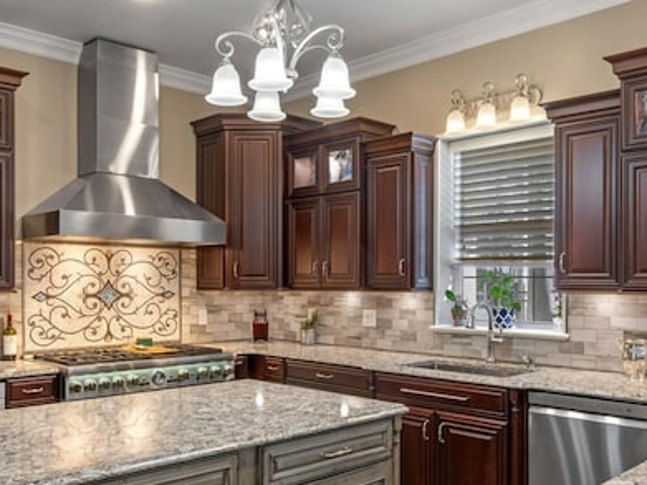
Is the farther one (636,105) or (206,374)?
(206,374)

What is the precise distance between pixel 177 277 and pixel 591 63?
3.43 metres

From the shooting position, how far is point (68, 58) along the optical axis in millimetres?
5028

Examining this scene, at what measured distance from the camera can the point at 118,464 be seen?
187cm

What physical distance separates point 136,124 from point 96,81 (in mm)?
387

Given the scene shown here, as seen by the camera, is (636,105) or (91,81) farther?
(91,81)

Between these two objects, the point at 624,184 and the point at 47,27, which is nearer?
the point at 624,184

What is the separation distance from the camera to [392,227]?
4727 mm

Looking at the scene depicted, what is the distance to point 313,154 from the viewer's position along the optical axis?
5.30 meters

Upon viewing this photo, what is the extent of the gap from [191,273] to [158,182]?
3.00ft

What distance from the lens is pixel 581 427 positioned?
330cm

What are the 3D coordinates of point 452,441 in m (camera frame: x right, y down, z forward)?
(0.74, 1.14, 3.83)

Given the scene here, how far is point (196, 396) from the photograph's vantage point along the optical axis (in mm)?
2890

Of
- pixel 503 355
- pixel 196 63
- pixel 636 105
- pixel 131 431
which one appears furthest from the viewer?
pixel 196 63

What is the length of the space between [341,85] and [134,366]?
264 cm

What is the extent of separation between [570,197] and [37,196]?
3526 mm

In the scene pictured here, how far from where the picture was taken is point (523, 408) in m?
3.54

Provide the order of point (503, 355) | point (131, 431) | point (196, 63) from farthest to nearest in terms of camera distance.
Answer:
point (196, 63), point (503, 355), point (131, 431)

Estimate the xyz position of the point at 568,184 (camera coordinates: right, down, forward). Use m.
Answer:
(1.36, -0.32, 3.80)

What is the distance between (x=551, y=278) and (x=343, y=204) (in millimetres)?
1572

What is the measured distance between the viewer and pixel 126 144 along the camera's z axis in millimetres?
4983

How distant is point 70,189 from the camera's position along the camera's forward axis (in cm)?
468

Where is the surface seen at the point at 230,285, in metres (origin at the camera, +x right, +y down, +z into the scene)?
(-0.73, 0.34, 5.35)
